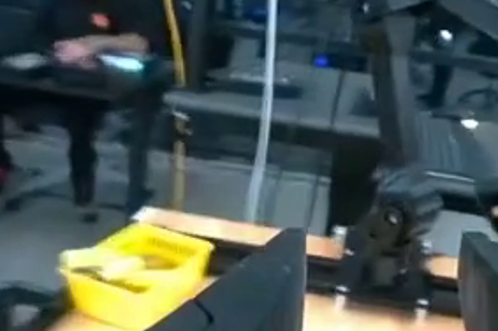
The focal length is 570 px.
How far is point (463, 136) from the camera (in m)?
1.39
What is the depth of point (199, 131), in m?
1.14
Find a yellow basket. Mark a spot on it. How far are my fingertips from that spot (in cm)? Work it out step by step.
Where the fingertips would meet: pixel (380, 255), depth ≈ 11.0 cm
Yellow basket: pixel (143, 291), depth ≈ 64.2 cm
Ahead = object depth - fingertip depth = 64.2 - 11.0 = 53.2 cm
Right of the fingertips ≈ -21.8 cm
Down from the fingertips ≈ 13.4 cm
Straight-line distance = √(ahead² + right² + down²) = √(53.2² + (-21.8)² + 13.4²) = 59.0 cm
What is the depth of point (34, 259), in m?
2.33
